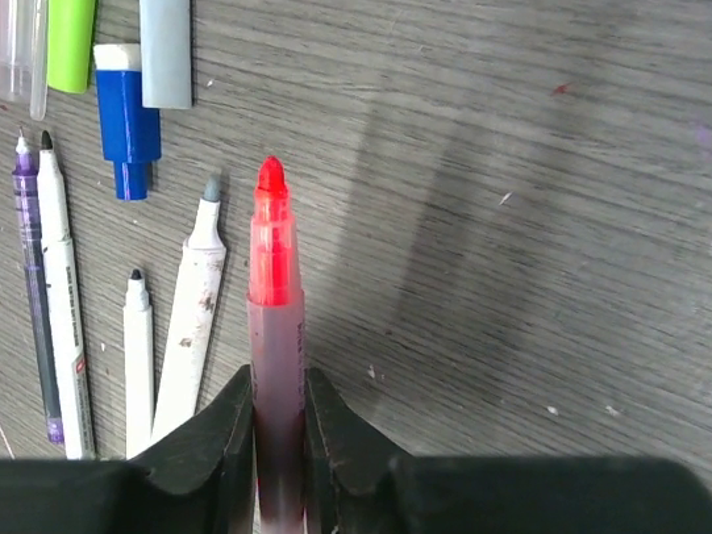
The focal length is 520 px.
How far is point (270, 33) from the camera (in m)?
0.124
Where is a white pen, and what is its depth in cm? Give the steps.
Location: (203, 263)
Opposite edges: (173, 308), (214, 315)
Apparent span = √((214 − 173)² + (315 − 308)²) = 42 px
Real span ≈ 1.2 cm
Depth = focal length × real span / apparent span = 520 × 1.2 / 42 = 14.9 cm
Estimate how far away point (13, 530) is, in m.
0.032
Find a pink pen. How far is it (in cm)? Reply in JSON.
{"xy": [275, 293], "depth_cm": 9.9}
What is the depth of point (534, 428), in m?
0.124
